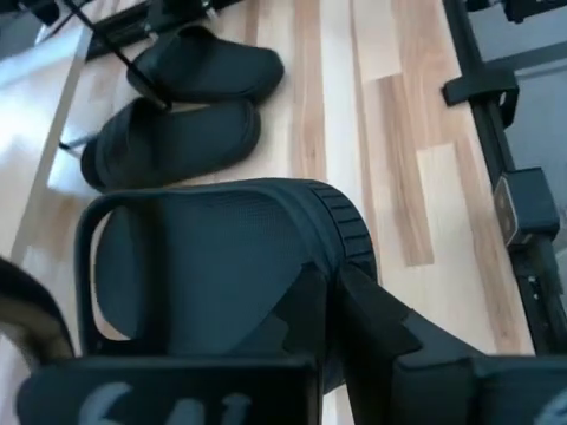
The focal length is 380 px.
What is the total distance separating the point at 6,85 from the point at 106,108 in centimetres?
18.0

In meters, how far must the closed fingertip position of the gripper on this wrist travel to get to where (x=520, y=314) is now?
0.228

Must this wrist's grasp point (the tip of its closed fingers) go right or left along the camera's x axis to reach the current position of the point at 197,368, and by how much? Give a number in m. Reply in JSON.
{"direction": "left", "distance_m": 0.022}

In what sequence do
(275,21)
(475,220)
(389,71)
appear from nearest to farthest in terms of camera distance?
(475,220), (389,71), (275,21)

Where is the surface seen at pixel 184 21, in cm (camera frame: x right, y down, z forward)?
(-15.1, -29.4, 59.5)

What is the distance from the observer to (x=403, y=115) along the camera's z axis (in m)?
0.380

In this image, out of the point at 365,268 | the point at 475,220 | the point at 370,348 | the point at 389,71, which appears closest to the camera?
the point at 370,348

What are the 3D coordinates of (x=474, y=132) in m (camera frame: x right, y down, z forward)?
(0.174, -0.073, 0.341)

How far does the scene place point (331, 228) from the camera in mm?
112

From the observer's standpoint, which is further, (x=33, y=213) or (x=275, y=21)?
(x=275, y=21)

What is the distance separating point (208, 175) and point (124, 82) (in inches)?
11.24

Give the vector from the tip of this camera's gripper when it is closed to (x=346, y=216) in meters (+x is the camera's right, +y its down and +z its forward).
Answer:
(0.006, -0.019, 0.010)

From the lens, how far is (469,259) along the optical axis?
296 mm

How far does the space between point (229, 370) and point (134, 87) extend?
58.3cm

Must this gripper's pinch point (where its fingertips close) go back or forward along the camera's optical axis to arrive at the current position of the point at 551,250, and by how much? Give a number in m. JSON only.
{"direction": "forward", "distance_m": 0.132}

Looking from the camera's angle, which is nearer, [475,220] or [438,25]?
[475,220]

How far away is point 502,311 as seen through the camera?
0.272 metres

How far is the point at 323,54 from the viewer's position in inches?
18.24

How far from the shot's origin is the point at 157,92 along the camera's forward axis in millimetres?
501

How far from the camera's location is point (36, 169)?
1.077 feet

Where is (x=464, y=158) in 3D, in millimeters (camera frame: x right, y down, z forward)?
(161, -48, 334)

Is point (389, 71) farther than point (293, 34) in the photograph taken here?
No

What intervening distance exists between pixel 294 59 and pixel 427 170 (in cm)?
23.6

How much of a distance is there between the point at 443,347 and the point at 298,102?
0.415m

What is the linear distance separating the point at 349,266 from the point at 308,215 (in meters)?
0.020

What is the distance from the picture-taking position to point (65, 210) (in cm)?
53.5

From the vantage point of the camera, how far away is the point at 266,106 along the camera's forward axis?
463 millimetres
